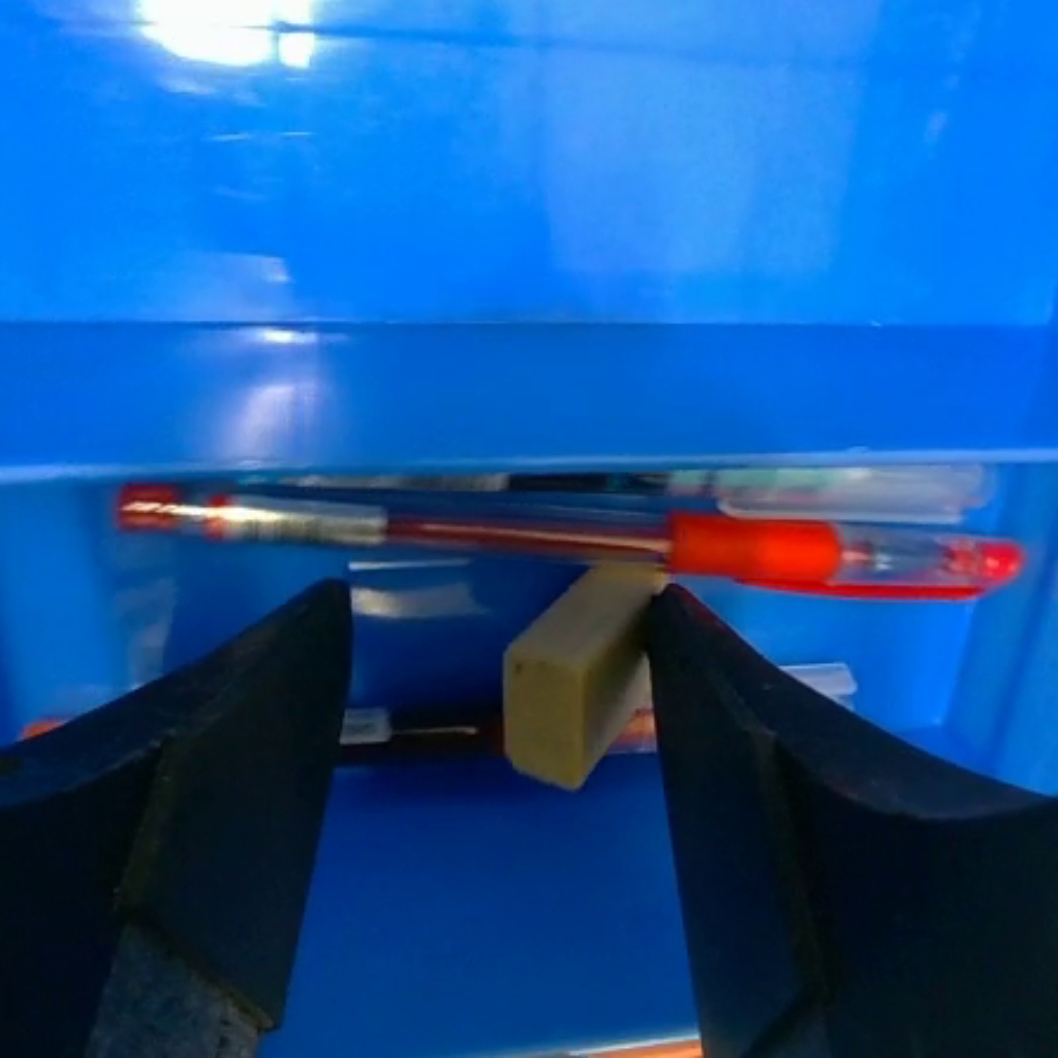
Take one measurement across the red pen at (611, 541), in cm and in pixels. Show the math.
True size: about 14.8 cm
Endpoints: (119, 504), (1016, 573)
Size in pixels = sqrt((1016 - 119)^2 + (573 - 504)^2) = 900 px
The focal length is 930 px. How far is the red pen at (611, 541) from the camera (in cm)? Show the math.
Distance from the camera = focal length * true size / size in pixels = 930 * 14.8 / 900 = 15.3 cm
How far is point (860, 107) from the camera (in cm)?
13.5
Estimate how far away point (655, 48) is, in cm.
12.7
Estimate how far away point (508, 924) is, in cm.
13.8
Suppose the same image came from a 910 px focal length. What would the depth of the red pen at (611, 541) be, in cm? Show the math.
Distance from the camera = focal length * true size / size in pixels = 910 * 14.8 / 900 = 15.0 cm
